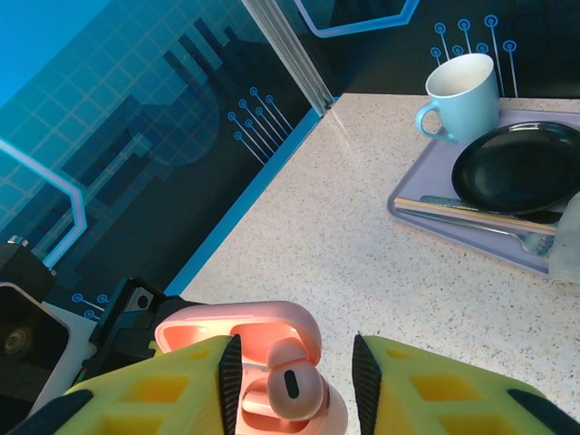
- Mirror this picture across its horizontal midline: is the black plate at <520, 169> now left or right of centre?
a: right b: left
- a
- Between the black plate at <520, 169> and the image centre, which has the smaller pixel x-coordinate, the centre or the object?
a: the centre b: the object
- a
